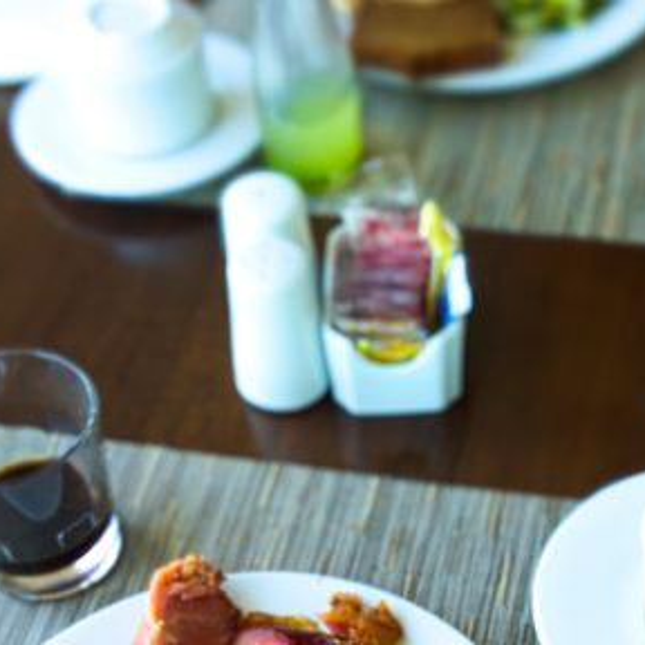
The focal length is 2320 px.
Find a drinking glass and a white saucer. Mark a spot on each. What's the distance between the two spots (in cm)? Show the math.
Drinking glass: pixel (19, 469), depth: about 101.7 cm
White saucer: pixel (151, 171), depth: about 117.6 cm
Difference across the image: about 14.6 cm
Depth difference = 117.6 - 101.7 = 15.9 cm
Distance = sqrt(difference across the image^2 + depth difference^2) = sqrt(14.6^2 + 15.9^2) = 21.6 cm
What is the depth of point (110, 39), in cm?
113.2
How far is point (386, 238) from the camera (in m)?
1.07
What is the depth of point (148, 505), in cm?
102.2
